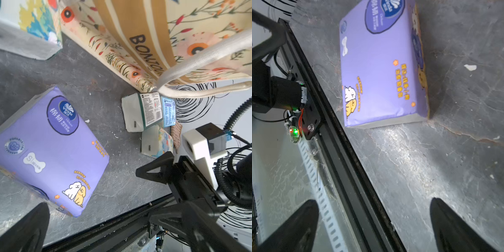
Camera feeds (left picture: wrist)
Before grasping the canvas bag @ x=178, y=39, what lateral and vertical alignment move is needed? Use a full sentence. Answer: For the TCP to aim directly at the canvas bag @ x=178, y=39, the required in-plane correction is 90 mm right and 103 mm up.
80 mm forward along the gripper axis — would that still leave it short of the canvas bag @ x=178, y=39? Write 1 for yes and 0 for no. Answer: 1
